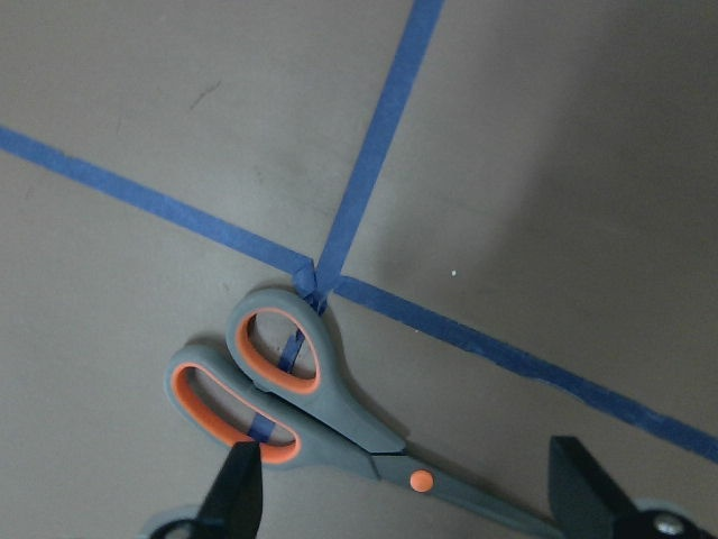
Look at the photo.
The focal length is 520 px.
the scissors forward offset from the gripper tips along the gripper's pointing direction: 6.9 centimeters
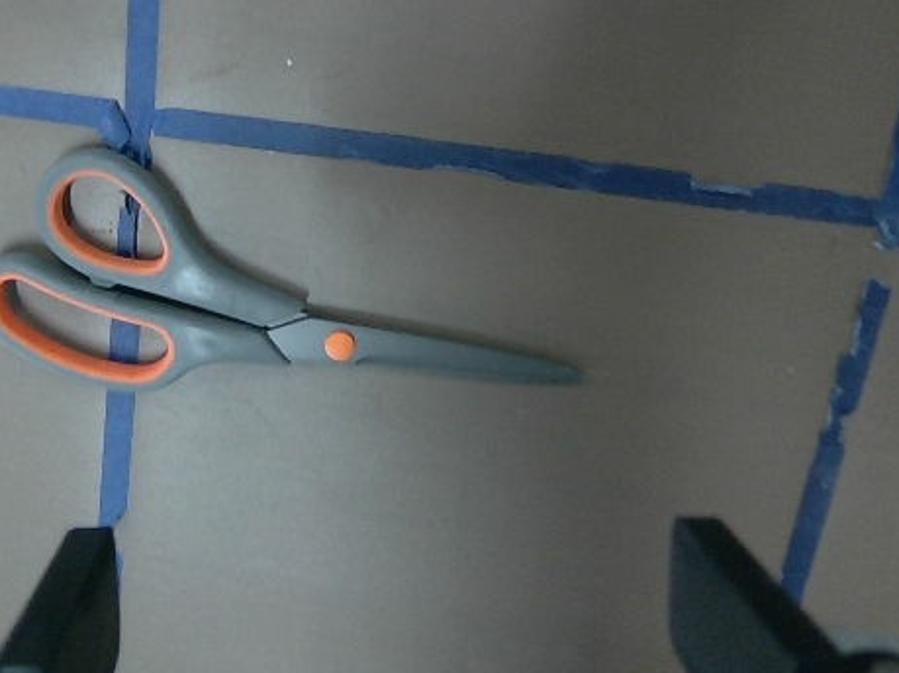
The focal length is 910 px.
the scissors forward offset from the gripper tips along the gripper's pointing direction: 13.4 centimeters
